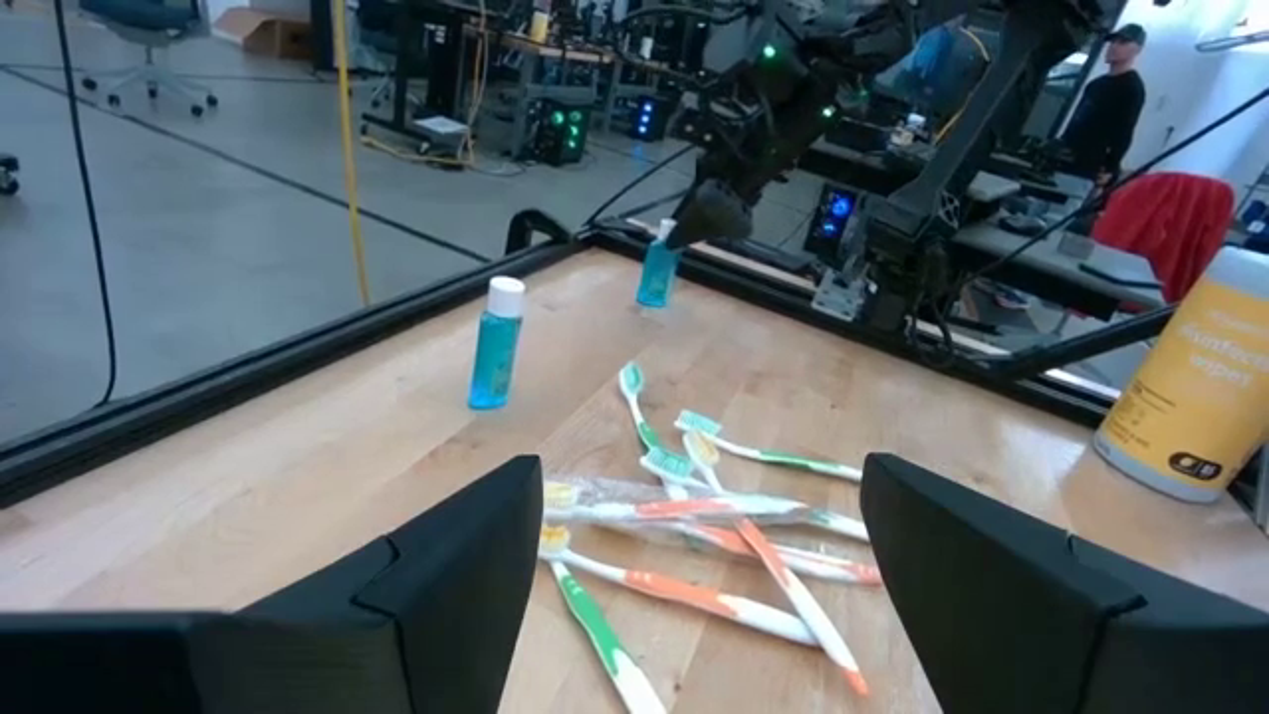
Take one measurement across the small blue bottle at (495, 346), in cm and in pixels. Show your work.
Actual size ≈ 9.2 cm
Edges: (486, 408), (507, 279)
Size in pixels = √((507 - 486)² + (408 - 279)²) = 131 px
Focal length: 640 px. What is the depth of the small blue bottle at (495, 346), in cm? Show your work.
Depth = focal length × actual size / size in pixels = 640 × 9.2 / 131 = 44.9 cm
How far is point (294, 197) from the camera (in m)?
3.17
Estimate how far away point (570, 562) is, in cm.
33.0
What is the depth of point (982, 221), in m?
1.38
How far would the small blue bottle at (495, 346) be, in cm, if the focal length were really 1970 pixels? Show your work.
Depth = focal length × actual size / size in pixels = 1970 × 9.2 / 131 = 138.4 cm
